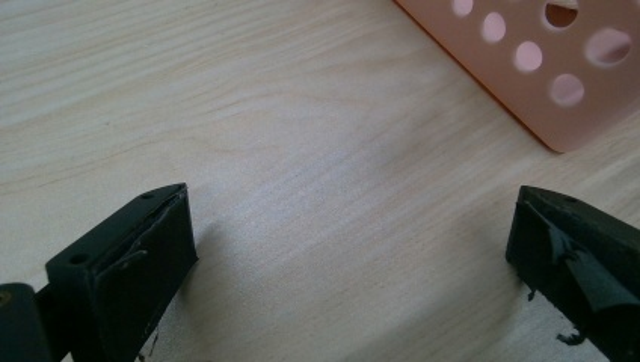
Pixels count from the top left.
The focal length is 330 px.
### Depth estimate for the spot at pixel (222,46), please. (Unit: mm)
139mm.

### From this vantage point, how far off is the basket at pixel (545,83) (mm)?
103mm.

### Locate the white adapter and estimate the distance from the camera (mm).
No white adapter in this image.

